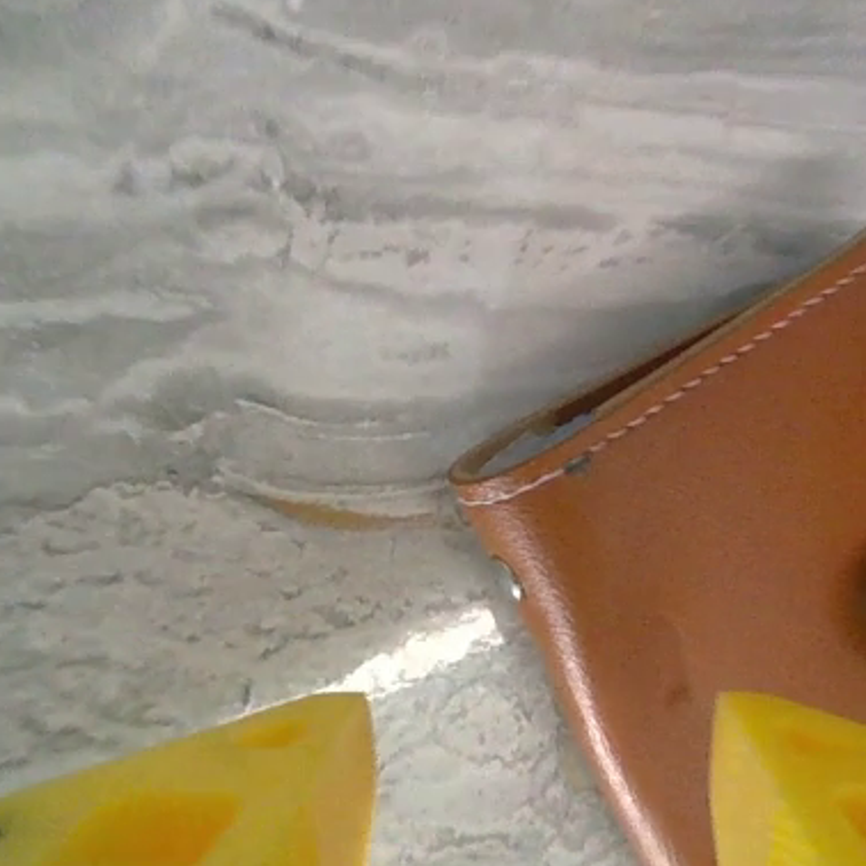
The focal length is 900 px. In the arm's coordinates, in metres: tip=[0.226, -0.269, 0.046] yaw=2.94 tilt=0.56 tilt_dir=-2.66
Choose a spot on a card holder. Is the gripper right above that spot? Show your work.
Card holder: at (770, 518)
Going straight down, the gripper lands at: (436, 638)
Gap right in the image ≈ 0.041 m
Gap up in the image ≈ 0.016 m
Image right, in the arm's axes = (cos(yaw), sin(yaw)) = (cos(2.94), sin(2.94)) = (-0.980, 0.200)
Image up, in the arm's axes = (-sin(yaw), cos(yaw)) = (-0.200, -0.980)
Move = gap right * image right + gap up * image up = 0.041 * (-0.980, 0.200) + 0.016 * (-0.200, -0.980) = (-0.043, -0.007) m
New position = tip + move = (0.226, -0.269) + (-0.043, -0.007) = (0.183, -0.276) m
Length of the move = sqrt((-0.043)^2 + (-0.007)^2) = 0.044 m
Lined up (within 0.02 m)? 0.044 >= 0.02, so no
